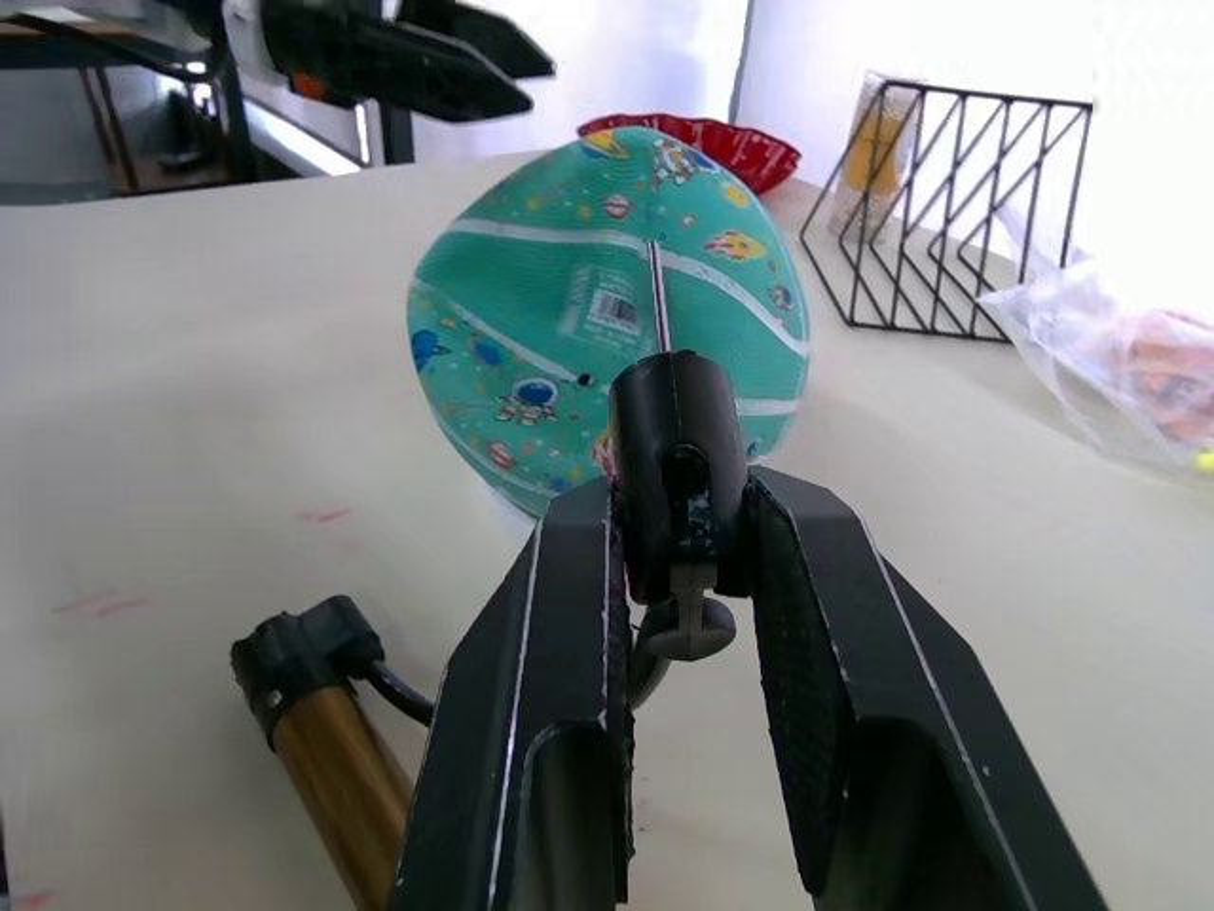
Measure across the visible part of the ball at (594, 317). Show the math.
Real span ≈ 15.9 cm
Edges: (413, 366), (794, 264)
Apparent span = √((794 − 413)² + (366 − 264)²) = 394 px
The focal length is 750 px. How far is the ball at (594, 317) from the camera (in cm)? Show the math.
Distance from the camera = focal length × real span / apparent span = 750 × 15.9 / 394 = 30.3 cm
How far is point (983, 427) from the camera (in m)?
0.445
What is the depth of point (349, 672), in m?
0.259
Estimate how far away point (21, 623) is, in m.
0.288
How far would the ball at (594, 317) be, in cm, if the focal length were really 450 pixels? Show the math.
Distance from the camera = focal length × real span / apparent span = 450 × 15.9 / 394 = 18.2 cm
